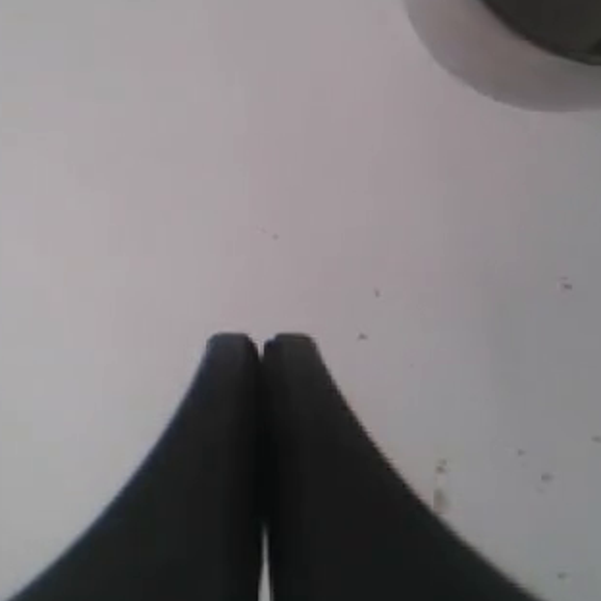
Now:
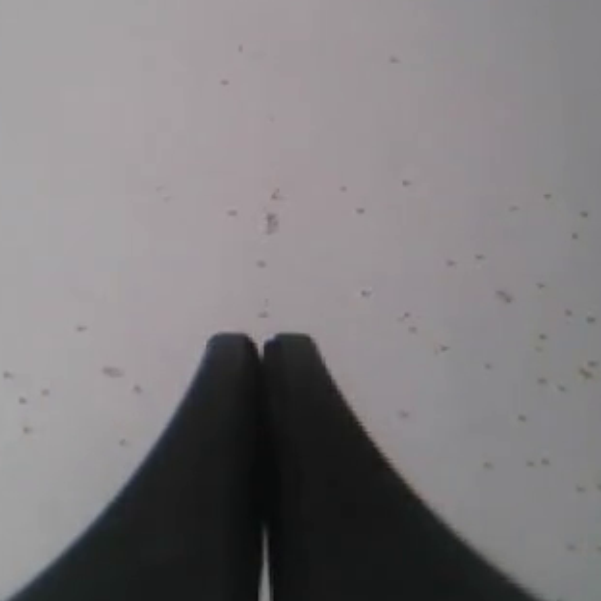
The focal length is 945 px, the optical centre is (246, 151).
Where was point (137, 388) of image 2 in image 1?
out of view
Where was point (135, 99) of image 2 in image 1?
hidden
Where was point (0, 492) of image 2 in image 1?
out of view
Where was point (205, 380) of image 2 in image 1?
on the gripper
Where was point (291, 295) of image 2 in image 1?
hidden
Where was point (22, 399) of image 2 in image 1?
out of view
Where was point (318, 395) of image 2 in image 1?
on the gripper
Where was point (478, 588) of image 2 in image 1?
on the gripper
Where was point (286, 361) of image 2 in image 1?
on the gripper
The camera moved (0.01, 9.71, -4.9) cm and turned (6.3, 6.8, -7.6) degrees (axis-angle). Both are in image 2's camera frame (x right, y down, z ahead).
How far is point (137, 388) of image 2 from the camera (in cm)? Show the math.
In image 1: out of view, so can't triangulate
Depth by eye ≈ 27.1 cm
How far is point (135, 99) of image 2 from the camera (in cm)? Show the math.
In image 1: hidden, so can't triangulate
Depth by eye ≈ 28.4 cm
